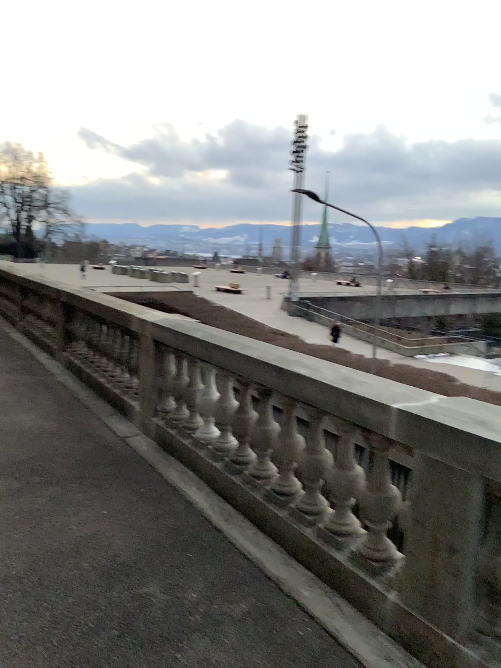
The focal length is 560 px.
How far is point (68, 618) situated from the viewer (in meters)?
2.49

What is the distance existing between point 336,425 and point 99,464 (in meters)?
2.14

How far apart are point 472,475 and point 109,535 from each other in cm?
209

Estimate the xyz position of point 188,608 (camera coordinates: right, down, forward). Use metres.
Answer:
(-0.29, 1.33, 2.62)

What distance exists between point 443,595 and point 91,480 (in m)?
2.55

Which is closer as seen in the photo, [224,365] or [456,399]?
[456,399]

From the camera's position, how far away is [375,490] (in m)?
2.69

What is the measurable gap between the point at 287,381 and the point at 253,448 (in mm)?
759

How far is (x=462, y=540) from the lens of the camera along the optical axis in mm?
2152

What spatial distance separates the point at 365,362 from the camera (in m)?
3.06

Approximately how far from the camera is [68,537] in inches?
124

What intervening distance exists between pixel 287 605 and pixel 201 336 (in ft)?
6.43

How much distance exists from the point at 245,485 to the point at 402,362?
136 cm

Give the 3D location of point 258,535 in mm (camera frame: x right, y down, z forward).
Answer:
(53, 1247, 3328)

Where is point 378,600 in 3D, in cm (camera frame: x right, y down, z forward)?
(60, 126, 257)

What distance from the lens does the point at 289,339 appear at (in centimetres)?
355

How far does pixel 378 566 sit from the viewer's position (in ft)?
8.84

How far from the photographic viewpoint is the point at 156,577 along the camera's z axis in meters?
2.85

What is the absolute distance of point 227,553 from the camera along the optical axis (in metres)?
3.12
